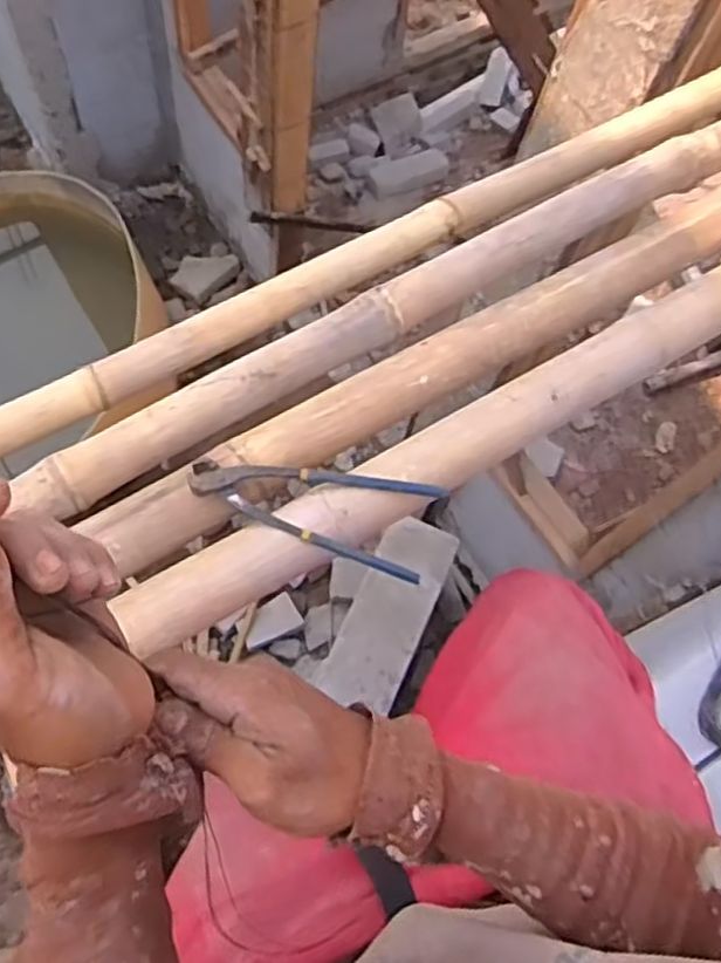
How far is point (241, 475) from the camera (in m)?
0.688
